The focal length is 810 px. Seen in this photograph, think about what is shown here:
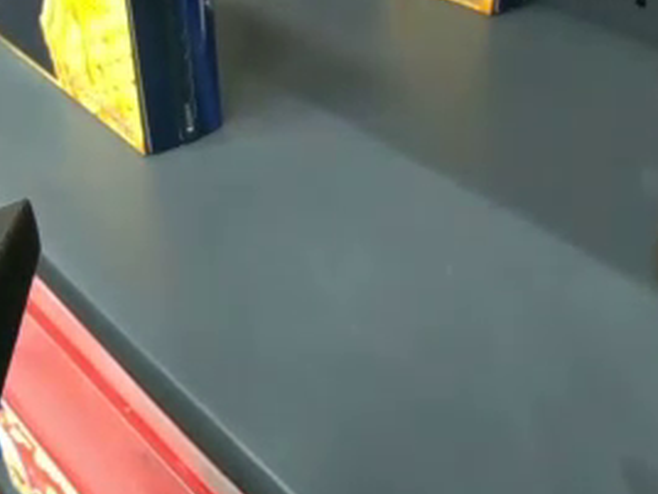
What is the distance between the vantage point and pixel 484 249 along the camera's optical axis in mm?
302

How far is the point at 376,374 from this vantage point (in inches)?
10.08

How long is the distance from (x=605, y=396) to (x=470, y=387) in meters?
0.042

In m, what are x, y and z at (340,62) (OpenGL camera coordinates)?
(0.005, 0.091, -0.402)

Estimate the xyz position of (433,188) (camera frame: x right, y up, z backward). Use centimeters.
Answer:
(4.2, 2.4, -32.9)

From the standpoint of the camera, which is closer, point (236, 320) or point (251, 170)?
point (236, 320)

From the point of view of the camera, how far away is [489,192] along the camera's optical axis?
0.327 meters

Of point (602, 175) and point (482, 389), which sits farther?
point (602, 175)

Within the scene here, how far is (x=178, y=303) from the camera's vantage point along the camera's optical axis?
0.906 ft

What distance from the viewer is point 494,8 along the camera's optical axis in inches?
17.78

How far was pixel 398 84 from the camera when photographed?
1.271 ft

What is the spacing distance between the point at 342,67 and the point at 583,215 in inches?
5.65

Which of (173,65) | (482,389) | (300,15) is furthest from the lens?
(300,15)

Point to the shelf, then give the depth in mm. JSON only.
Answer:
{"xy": [497, 404], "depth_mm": 249}

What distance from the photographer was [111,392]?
257 mm

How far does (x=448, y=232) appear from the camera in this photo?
308mm

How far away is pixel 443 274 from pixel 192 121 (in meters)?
0.128

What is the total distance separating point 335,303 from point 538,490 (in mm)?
91
